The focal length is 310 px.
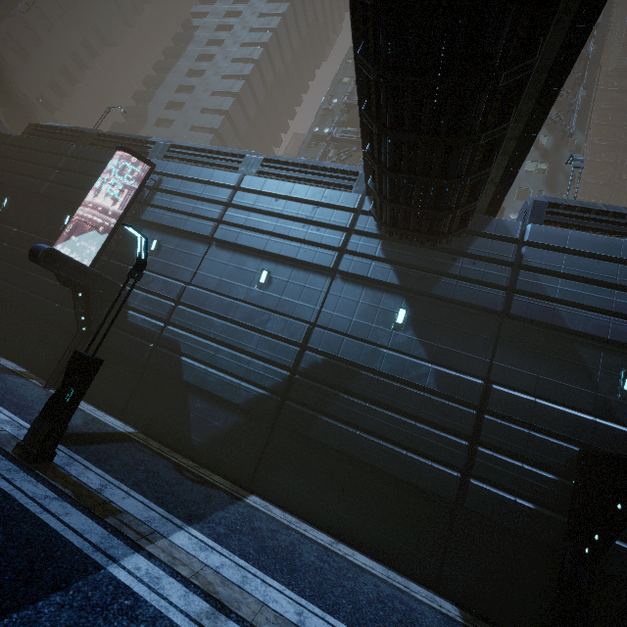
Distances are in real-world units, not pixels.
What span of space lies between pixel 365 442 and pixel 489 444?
11.7 ft

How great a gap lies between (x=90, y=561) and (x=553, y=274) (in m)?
13.7

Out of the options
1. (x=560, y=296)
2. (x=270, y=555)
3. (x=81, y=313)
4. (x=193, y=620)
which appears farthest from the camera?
(x=81, y=313)

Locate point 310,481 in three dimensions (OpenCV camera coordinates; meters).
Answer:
(-0.11, 5.38, 10.04)

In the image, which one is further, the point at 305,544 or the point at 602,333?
the point at 602,333

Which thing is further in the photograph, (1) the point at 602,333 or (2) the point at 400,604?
(1) the point at 602,333

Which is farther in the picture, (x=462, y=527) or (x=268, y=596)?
(x=462, y=527)

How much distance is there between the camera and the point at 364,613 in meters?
6.33

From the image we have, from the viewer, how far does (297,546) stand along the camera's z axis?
7.97 meters

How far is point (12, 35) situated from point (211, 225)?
55656mm

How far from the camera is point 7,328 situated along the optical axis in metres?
15.1

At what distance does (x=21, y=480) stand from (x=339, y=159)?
31674 mm

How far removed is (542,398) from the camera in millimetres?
9602

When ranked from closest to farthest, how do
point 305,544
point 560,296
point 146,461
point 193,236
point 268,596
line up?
point 268,596, point 305,544, point 146,461, point 560,296, point 193,236

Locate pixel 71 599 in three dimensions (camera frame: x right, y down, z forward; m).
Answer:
(-3.19, 3.76, 4.13)

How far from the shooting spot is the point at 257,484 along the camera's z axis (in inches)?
408

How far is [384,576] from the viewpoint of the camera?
823 centimetres

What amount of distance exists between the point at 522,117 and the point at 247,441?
41.3 ft

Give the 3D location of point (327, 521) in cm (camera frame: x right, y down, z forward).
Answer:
(43, 634, 955)

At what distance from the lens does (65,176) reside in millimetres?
17828

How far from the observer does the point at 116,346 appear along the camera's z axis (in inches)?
518

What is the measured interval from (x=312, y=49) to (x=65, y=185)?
5305cm

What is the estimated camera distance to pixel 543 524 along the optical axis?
27.2ft
